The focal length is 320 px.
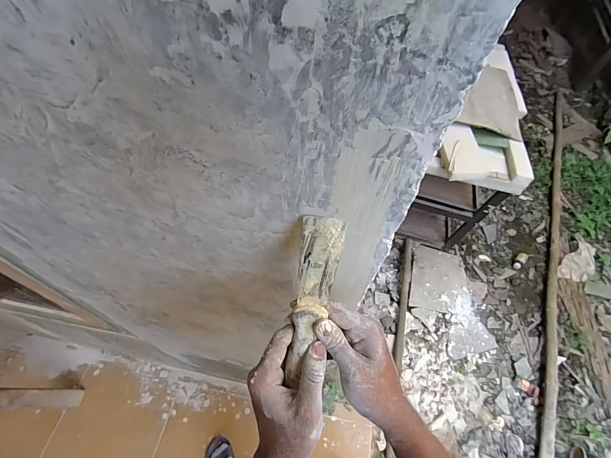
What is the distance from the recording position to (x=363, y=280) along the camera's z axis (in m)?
0.351

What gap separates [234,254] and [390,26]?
27.5 centimetres

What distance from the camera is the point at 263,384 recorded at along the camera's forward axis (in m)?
0.282

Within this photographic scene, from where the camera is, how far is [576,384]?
1.378 metres

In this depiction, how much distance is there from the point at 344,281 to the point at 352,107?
0.220 metres

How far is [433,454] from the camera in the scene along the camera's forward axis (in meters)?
0.285

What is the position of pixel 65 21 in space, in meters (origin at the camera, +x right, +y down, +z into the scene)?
(-0.128, -0.111, 0.171)

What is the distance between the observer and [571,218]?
179.3 centimetres

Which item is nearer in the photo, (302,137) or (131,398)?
(302,137)

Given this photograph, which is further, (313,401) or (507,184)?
(507,184)

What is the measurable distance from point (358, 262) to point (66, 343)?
1.460 metres

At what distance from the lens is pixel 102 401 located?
48.18 inches

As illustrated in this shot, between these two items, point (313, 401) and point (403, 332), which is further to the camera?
point (403, 332)

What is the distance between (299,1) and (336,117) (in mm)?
61

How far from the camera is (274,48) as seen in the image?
16.2cm

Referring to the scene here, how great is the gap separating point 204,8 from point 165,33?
0.028 meters

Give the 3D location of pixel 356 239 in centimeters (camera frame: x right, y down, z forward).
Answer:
(4.6, 1.0, 28.6)

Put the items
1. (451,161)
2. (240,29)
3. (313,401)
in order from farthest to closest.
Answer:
(451,161) → (313,401) → (240,29)

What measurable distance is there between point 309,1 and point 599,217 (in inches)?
90.64

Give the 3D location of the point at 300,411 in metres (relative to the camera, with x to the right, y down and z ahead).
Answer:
(-0.004, 0.154, 0.270)

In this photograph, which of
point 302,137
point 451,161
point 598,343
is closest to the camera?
point 302,137

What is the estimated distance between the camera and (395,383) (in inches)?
11.42

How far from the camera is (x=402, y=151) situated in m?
0.197
